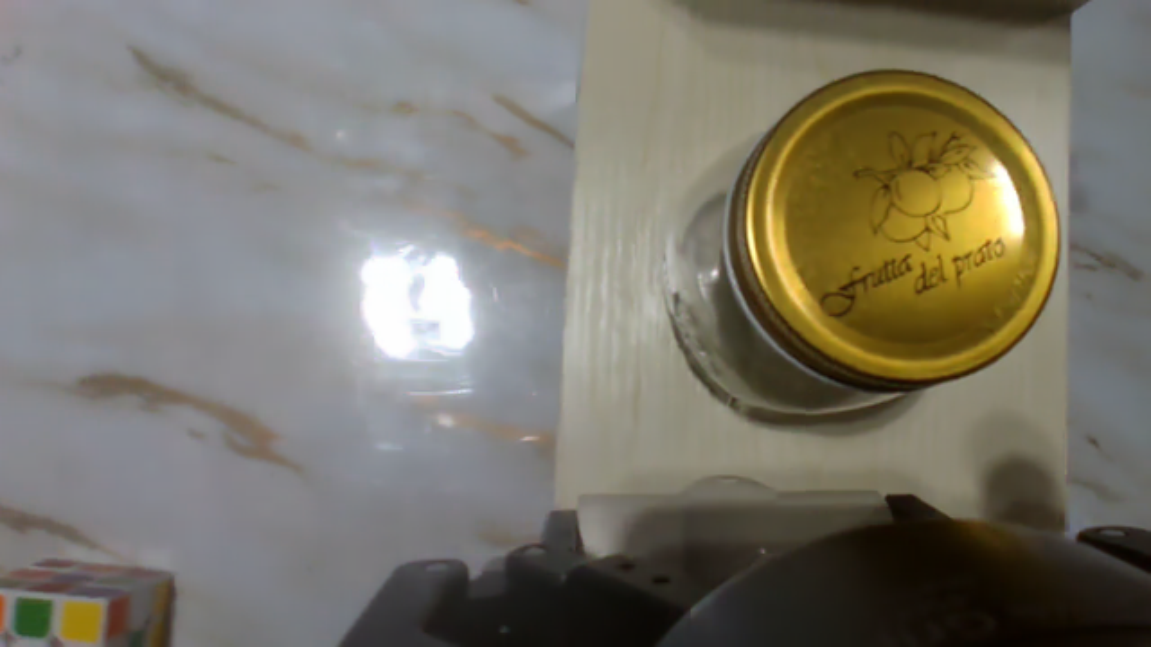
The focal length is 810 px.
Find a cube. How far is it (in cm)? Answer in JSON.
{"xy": [74, 602], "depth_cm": 31.5}
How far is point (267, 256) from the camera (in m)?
0.387
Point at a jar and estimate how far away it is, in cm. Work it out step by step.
Position in the image: (860, 261)
Endpoints: (809, 98), (905, 391)
Size in pixels = √((905 - 809)² + (391 - 98)²) = 308 px
True size ≈ 6.7 cm
Distance from the camera = focal length × true size / size in pixels = 810 × 6.7 / 308 = 17.6 cm
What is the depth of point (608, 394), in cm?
26.1
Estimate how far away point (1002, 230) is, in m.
0.179
